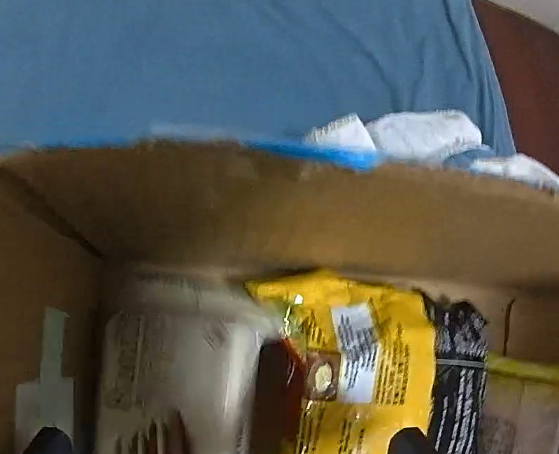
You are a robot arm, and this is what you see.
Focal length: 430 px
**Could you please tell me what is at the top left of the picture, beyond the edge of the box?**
It is a blue cloth surface, which looks like a sheet or cover.

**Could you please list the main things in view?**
In view are a cardboard box, a yellow and black package, a pale package, blue fabric and some white cloth.

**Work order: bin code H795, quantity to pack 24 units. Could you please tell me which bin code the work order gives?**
The work order gives bin code H795.

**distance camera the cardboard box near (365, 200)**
~108 millimeters

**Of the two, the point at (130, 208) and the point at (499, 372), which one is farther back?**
the point at (499, 372)

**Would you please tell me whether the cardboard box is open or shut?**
It is open.

